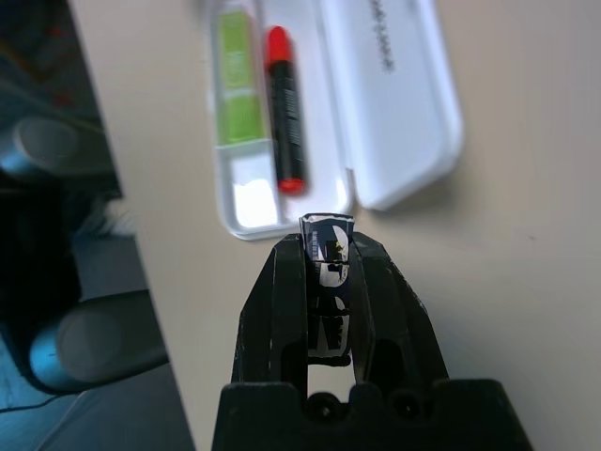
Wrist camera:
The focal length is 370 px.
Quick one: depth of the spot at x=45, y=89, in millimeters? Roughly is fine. 1261
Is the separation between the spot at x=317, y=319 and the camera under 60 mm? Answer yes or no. No.
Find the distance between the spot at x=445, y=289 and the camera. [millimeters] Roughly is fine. 224
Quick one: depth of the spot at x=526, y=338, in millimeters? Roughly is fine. 213
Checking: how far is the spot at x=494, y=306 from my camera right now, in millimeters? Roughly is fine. 219
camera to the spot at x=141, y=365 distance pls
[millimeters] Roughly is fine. 413
